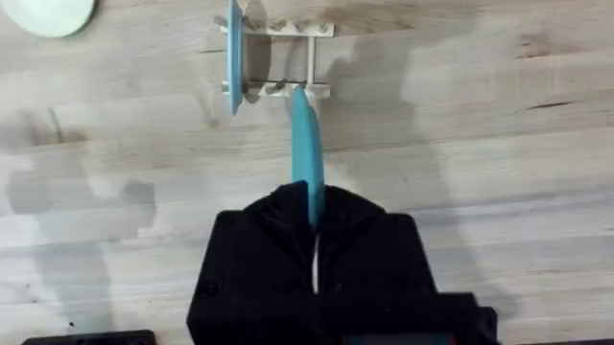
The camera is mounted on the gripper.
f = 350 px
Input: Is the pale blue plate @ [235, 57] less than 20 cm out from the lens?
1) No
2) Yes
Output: 1
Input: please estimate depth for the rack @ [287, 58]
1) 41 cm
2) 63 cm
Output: 1
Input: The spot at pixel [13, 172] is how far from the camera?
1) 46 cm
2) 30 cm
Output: 1
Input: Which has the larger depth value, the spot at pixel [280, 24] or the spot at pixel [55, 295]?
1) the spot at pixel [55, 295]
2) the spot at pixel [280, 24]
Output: 1
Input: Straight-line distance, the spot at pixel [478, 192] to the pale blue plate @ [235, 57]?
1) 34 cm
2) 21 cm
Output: 1
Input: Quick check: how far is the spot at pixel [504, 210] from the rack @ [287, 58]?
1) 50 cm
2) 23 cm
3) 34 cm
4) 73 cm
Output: 3
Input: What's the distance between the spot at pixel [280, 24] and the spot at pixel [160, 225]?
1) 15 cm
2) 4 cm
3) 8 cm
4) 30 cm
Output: 4
